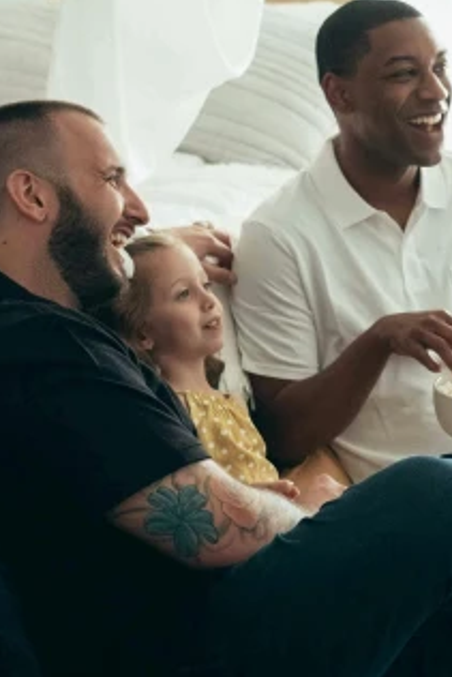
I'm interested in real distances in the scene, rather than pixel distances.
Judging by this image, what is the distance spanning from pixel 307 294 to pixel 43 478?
2.77 ft

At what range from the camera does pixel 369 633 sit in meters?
2.06

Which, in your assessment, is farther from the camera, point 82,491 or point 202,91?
point 202,91

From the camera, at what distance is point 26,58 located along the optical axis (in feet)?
16.2

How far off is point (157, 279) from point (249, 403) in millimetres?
325

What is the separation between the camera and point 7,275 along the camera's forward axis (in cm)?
221

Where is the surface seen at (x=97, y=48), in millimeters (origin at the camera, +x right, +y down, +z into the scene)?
(-196, -443, 3137)

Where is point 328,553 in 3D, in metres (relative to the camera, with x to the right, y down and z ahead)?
(0.11, 0.22, 2.08)

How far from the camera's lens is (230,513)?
6.78 ft

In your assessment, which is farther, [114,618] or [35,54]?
[35,54]

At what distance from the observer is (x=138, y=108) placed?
328 centimetres

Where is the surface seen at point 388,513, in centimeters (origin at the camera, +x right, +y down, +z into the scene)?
(17, 18, 209)

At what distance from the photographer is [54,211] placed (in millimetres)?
2248

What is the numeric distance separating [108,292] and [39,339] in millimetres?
212

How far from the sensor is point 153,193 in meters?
4.15

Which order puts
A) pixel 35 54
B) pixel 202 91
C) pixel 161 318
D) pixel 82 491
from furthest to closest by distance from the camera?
pixel 35 54 > pixel 202 91 > pixel 161 318 > pixel 82 491

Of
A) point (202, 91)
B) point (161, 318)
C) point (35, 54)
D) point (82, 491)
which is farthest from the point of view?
point (35, 54)

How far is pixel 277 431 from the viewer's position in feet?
9.08

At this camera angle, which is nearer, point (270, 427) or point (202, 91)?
point (270, 427)

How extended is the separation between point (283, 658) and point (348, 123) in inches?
42.5

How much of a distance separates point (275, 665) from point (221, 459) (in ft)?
1.68

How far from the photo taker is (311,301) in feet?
9.28

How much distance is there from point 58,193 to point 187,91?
3.59 feet
